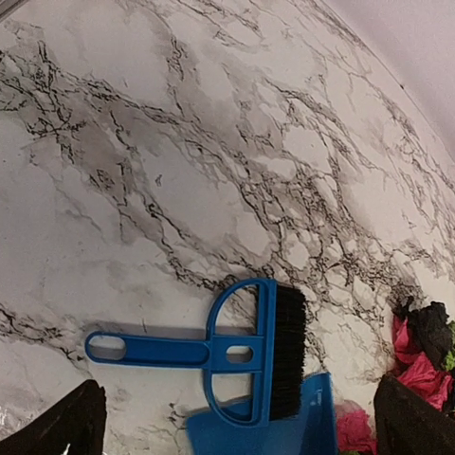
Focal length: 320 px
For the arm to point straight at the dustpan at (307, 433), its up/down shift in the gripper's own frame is 16.2 cm down.
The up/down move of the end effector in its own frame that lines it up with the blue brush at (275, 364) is 8.6 cm down.
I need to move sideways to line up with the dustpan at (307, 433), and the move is 5.9 cm to the right.
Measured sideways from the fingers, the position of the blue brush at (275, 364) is 2.6 cm to the right.
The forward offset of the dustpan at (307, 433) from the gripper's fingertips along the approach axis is 7.7 cm.
